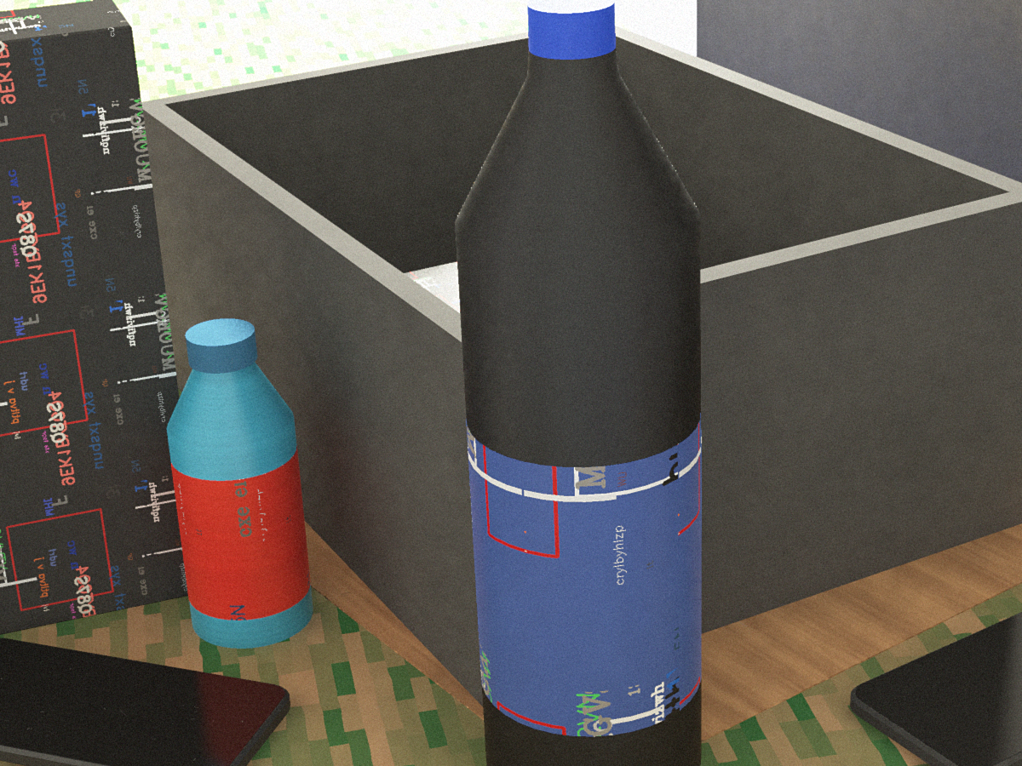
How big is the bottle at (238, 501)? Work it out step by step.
Real size ≈ 15.1 cm
Opposite edges: (218, 319), (255, 647)
Size in pixels = sqrt((255 - 218)^2 + (647 - 319)^2) = 330 px
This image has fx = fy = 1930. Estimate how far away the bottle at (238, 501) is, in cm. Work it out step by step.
Distance from the camera = focal length * real size / size in pixels = 1930 * 15.1 / 330 = 88.3 cm
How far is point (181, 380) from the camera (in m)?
1.123
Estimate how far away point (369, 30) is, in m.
1.878
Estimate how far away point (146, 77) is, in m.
1.756
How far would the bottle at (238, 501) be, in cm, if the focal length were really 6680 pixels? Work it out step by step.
Distance from the camera = focal length * real size / size in pixels = 6680 * 15.1 / 330 = 305.7 cm
